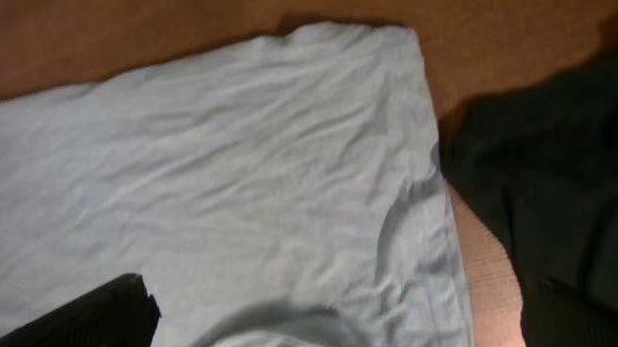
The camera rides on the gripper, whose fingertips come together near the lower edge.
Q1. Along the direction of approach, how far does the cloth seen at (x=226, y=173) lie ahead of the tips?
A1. Still 0.182 meters.

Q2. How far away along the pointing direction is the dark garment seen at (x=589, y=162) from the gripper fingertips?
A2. Roughly 0.162 meters ahead of the tips.

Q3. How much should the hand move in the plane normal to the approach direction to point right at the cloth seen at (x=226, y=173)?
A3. Go 0.077 meters left and 0.035 meters down.

